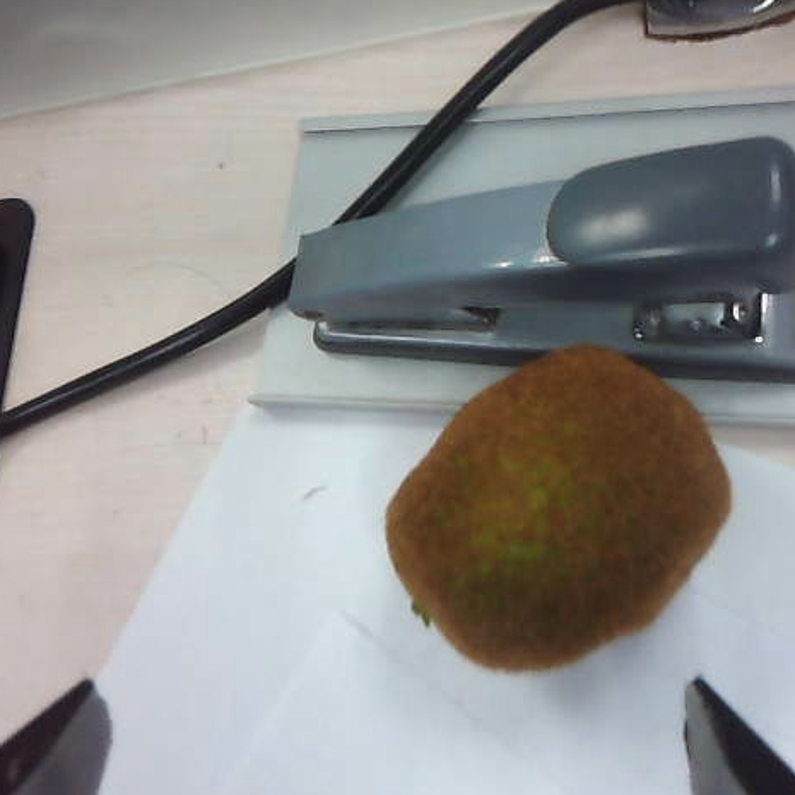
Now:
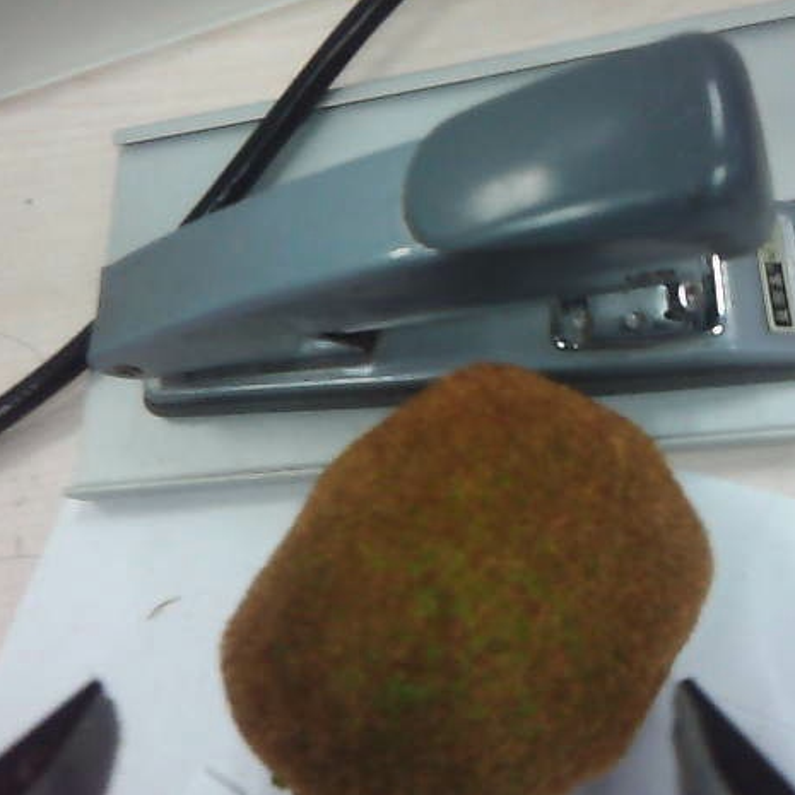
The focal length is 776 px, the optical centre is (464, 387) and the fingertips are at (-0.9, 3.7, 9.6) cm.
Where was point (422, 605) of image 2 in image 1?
[537, 498]
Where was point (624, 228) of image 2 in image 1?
[700, 266]
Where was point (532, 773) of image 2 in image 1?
[594, 616]
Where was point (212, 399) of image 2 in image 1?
[370, 343]
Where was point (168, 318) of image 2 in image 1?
[358, 283]
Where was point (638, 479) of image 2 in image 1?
[688, 438]
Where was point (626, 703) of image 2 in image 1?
[661, 582]
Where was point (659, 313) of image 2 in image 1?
[716, 321]
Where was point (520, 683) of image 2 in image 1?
[595, 556]
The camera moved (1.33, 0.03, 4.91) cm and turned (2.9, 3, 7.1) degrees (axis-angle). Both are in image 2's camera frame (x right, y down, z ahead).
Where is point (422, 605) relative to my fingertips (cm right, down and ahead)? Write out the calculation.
Match in image 1: (537, 498)
Lens distortion: small
With the camera's turn undone = (537, 498) rotated by (-2.9, -3, -7.1) degrees = (512, 530)
Disparity in x = 512 - 422 = 90 px
Pixels from centre = 512 - 464 = 48 px
Depth = (focal length * move right - pixels from centre * move ahead) / disparity = (776 * 1.33 - 48 * 4.91) / 90 = (1032.08 - 235.68) / 90 = 796.4 / 90 = 8.8 cm
Right of the camera = (x - centre x) * depth / focal length = (422 - 464) * 8.8 / 776 = -0.5 cm
Down from the camera = (y - centre y) * depth / focal length = (605 - 387) * 8.8 / 776 = 2.5 cm
From the fingertips = (right, down, depth) - fingertips = (-0.5, 2.5, 8.8) - (-0.9, 3.7, 9.6) = (0.4, -1.2, -0.8) cm
Between the fingers? maybe
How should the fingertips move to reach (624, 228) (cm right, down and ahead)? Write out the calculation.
Match in image 1: (700, 266)
Lens distortion: small
With the camera's turn undone = (700, 266) rotated by (-2.9, -3, -7.1) degrees = (641, 282)
Disparity in y = 282 - 228 = 54 px
Pixels from centre = 282 - 387 = -105 px
Depth = (focal length * move down - pixels from centre * move ahead) / disparity = (776 * 0.03 - (-105) * 4.91) / 54 = (23.28 - (-515.55)) / 54 = 538.83 / 54 = 10.0 cm
Right of the camera = (x - centre x) * depth / focal length = (624 - 464) * 10.0 / 776 = 2.1 cm
Down from the camera = (y - centre y) * depth / focal length = (228 - 387) * 10.0 / 776 = -2.0 cm
From the fingertips = (right, down, depth) - fingertips = (2.1, -2.0, 10.0) - (-0.9, 3.7, 9.6) = (3.0, -5.7, 0.4) cm
Between the fingers? no
